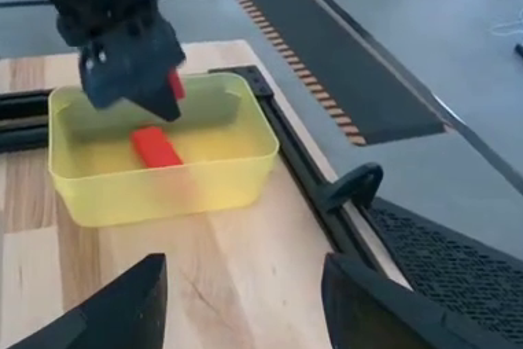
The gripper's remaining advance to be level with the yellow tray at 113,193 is 24.2 centimeters.
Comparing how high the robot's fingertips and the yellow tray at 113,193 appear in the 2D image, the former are lower.
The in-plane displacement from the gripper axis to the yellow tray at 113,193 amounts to 8.3 centimeters left and 6.7 centimeters down.
